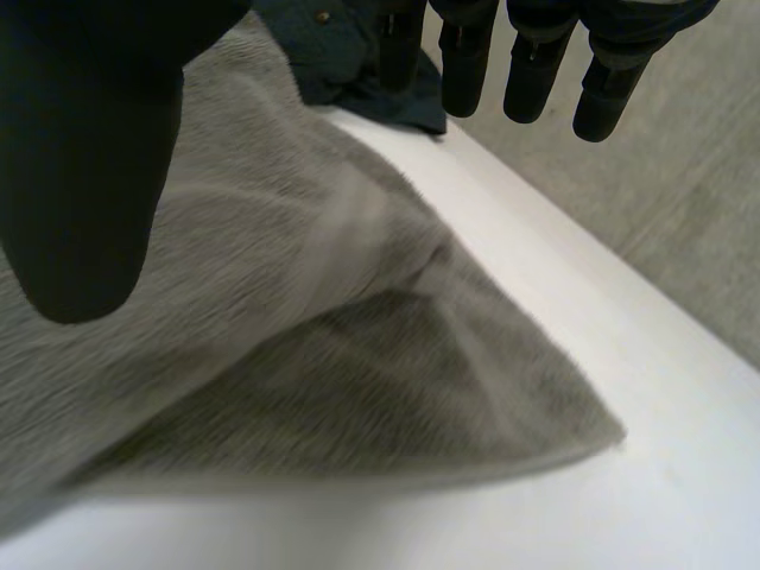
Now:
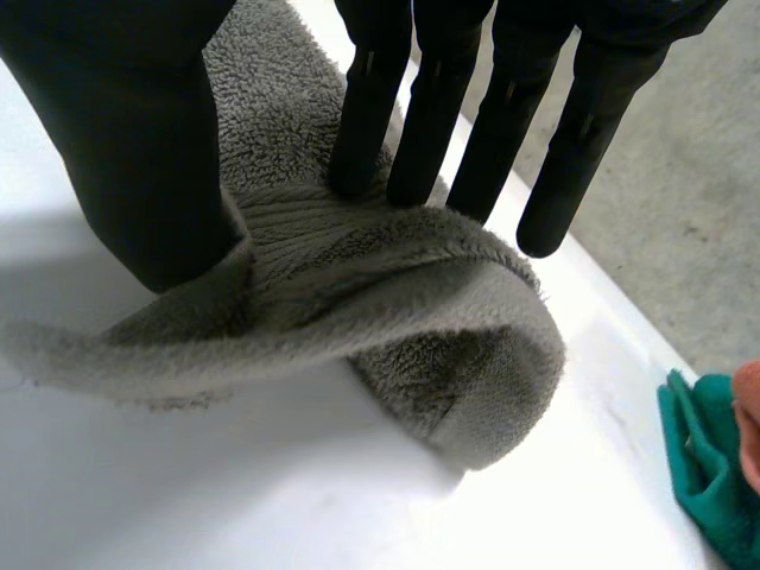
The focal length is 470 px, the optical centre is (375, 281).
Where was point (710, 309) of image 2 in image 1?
out of view
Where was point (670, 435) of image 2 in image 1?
out of view
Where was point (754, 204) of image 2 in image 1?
out of view
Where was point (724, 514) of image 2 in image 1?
out of view
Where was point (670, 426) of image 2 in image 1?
out of view
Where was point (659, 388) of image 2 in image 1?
out of view
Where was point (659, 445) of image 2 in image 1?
out of view
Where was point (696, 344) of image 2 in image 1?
out of view
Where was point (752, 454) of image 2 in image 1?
out of view
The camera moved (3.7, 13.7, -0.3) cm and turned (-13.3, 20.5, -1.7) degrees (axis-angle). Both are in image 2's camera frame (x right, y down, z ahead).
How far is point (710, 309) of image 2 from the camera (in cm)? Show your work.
Same point in image 1: out of view, so can't triangulate
Estimated depth ~ 57.2 cm
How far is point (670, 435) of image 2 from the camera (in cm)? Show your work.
Same point in image 1: out of view, so can't triangulate
Estimated depth ~ 30.3 cm
